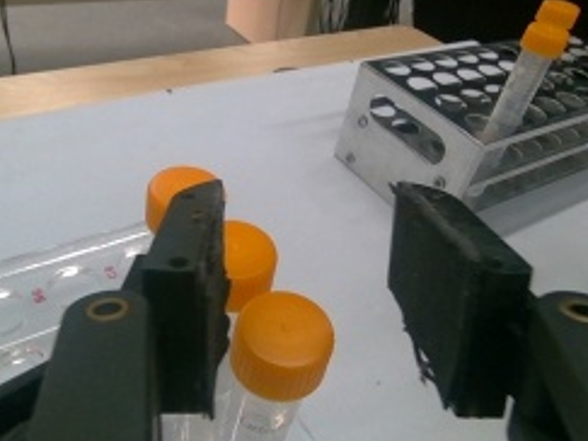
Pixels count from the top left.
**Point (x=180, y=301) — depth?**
around 7.6 centimeters

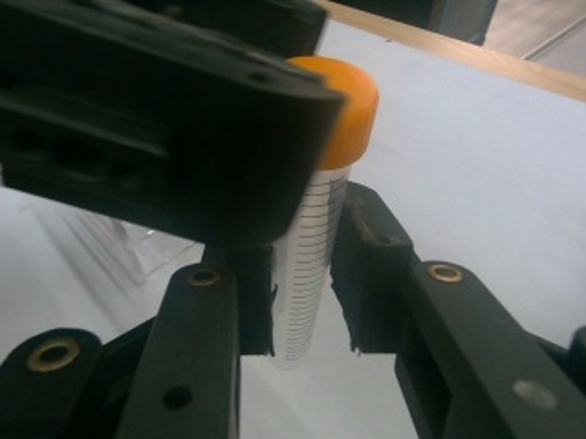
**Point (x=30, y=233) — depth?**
around 23.7 centimeters

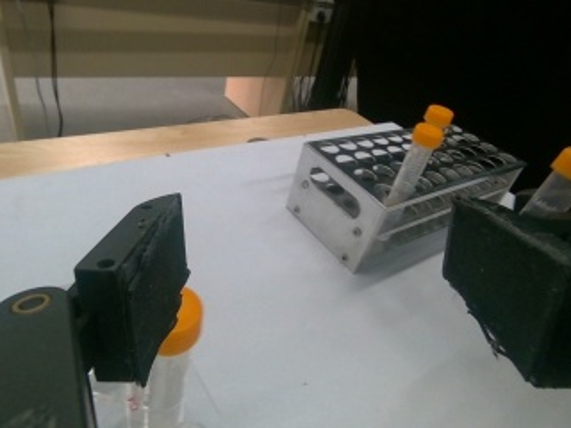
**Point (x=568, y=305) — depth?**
around 6.8 centimeters

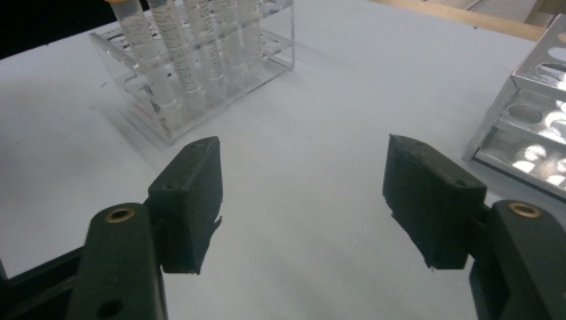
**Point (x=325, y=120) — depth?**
around 25.4 centimeters

